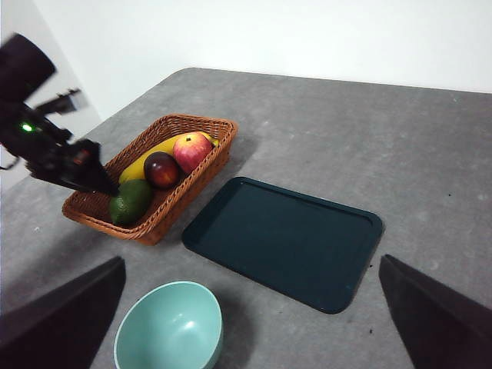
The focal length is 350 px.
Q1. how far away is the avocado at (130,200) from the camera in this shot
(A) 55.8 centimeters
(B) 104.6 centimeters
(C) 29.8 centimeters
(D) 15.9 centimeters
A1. (A)

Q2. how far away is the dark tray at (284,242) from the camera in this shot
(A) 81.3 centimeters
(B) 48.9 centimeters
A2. (B)

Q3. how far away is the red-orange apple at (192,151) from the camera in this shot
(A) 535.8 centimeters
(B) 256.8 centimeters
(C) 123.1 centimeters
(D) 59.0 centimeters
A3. (D)

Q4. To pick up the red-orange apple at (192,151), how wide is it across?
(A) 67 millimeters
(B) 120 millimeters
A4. (A)

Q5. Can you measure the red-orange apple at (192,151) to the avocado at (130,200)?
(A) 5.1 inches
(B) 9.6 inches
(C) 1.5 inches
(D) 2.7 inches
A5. (A)

